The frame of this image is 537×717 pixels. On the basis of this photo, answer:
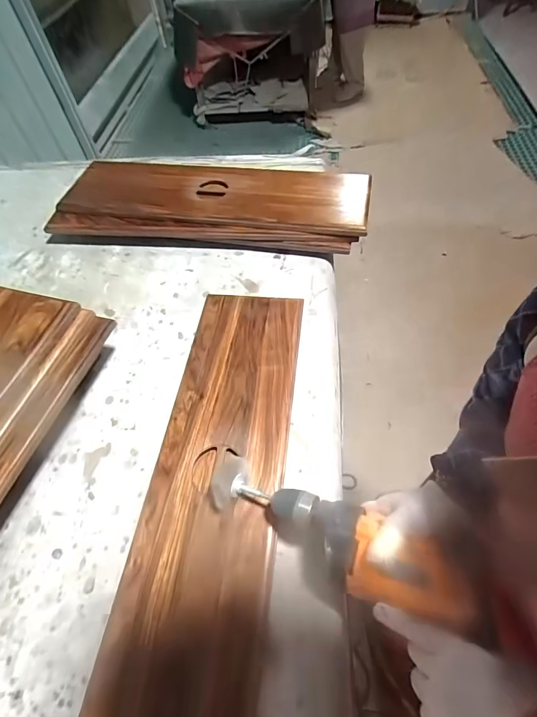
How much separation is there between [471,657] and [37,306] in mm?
644

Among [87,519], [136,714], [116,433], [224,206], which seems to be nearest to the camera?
[136,714]

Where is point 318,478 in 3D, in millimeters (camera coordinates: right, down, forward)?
(68, 164, 501)

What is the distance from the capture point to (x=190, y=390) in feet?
1.89

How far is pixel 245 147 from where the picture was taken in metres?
2.46

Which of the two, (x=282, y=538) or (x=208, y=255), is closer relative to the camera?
(x=282, y=538)

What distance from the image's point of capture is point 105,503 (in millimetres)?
504

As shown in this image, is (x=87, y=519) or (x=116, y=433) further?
(x=116, y=433)

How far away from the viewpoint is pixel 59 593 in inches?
17.58

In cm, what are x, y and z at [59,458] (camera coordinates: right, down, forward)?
(-30.6, 14.6, 53.6)

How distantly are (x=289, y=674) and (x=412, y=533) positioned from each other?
213 millimetres

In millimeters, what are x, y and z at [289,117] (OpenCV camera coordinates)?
(136, -1555, 2367)

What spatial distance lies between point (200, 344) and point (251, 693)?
452mm

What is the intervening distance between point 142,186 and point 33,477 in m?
0.59

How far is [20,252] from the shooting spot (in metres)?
0.78

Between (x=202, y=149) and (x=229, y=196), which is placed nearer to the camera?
(x=229, y=196)

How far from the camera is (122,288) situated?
0.71 meters

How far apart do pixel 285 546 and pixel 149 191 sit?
2.316 feet

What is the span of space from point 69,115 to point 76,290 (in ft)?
5.87

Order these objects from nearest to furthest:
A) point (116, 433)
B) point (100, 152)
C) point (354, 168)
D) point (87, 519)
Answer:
point (87, 519)
point (116, 433)
point (100, 152)
point (354, 168)

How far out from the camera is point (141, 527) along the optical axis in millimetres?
469

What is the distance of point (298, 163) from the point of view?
909mm

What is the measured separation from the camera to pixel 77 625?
1.415 feet
